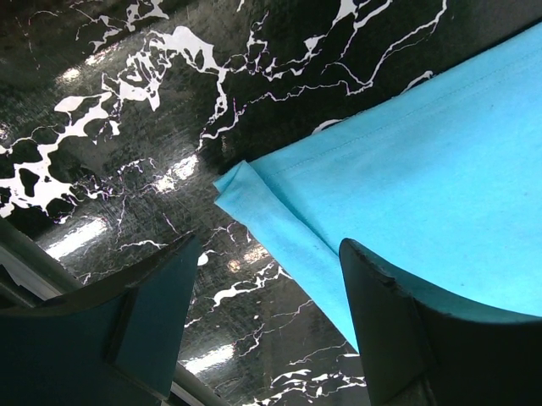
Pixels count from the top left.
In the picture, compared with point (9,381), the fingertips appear higher.
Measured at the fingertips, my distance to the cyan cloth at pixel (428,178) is 10 centimetres.
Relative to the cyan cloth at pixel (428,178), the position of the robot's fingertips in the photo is lower.
